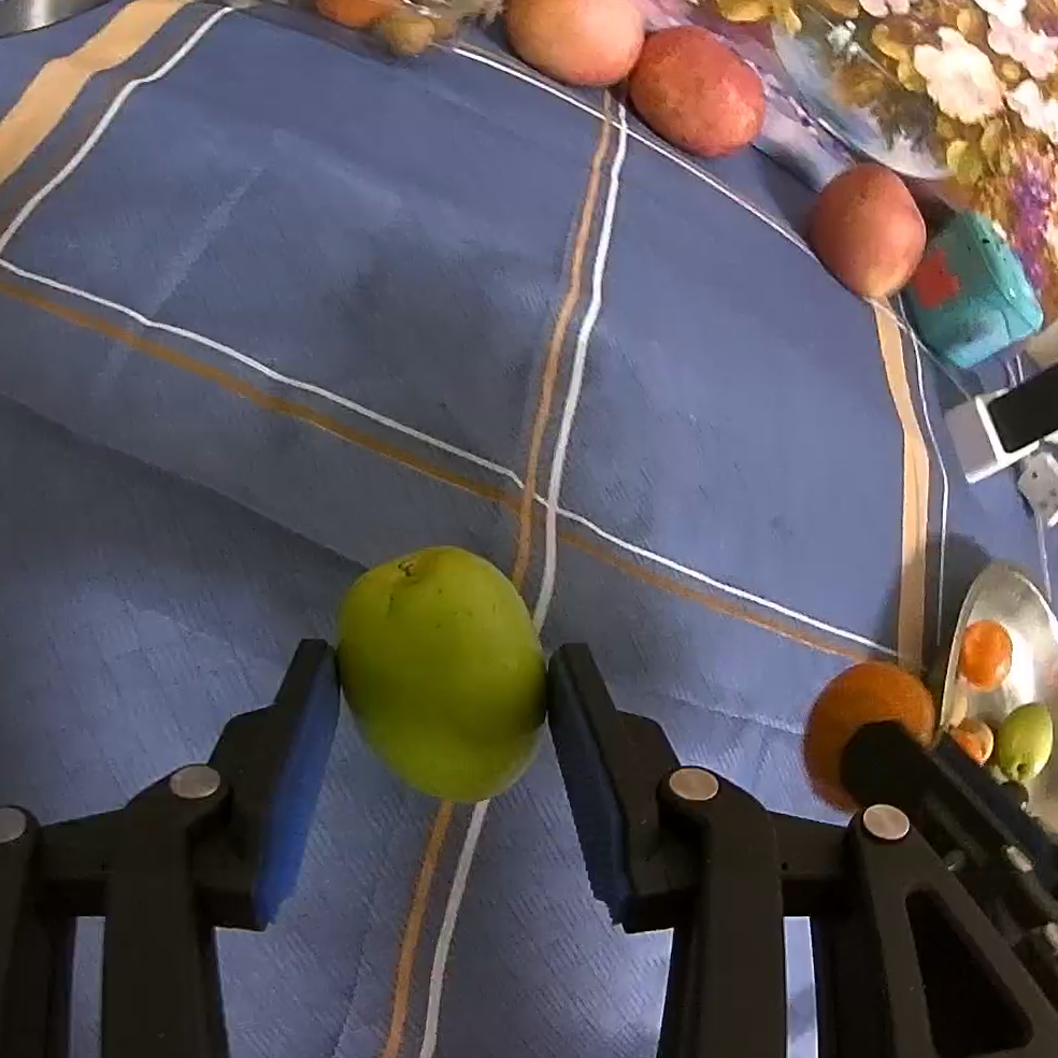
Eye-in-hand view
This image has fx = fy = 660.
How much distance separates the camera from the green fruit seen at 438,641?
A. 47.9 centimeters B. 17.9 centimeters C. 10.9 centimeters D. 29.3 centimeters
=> C
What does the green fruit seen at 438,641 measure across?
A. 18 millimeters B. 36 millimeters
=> B
